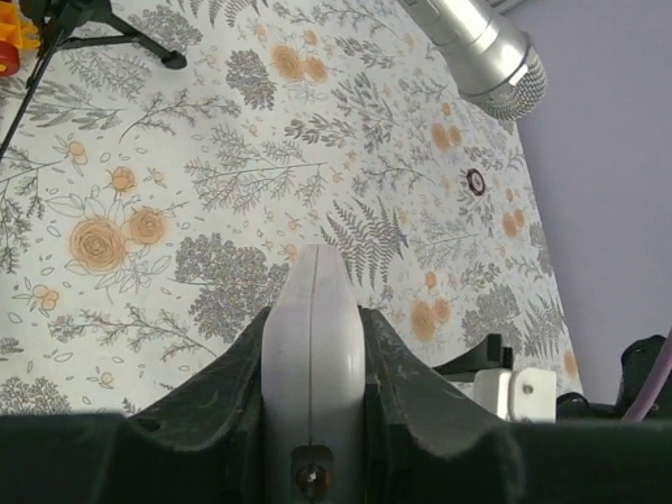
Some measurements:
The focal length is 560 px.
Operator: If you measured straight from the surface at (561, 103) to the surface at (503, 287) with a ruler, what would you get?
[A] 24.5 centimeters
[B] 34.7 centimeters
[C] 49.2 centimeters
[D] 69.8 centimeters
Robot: [B] 34.7 centimeters
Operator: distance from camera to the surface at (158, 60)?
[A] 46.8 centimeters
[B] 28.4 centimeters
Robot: [A] 46.8 centimeters
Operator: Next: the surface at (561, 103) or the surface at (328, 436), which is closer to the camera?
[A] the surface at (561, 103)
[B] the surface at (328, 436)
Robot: [B] the surface at (328, 436)
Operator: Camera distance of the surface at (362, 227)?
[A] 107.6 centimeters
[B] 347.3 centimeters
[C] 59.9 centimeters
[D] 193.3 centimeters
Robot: [C] 59.9 centimeters
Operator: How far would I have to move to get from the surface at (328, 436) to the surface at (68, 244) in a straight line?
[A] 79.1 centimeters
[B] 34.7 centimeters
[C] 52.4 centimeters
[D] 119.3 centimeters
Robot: [B] 34.7 centimeters
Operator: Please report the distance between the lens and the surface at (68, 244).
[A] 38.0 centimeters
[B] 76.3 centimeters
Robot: [A] 38.0 centimeters
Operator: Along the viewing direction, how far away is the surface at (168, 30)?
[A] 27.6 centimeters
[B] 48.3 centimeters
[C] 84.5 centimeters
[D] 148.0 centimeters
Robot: [B] 48.3 centimeters
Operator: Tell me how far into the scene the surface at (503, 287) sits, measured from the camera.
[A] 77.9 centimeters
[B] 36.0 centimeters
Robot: [A] 77.9 centimeters
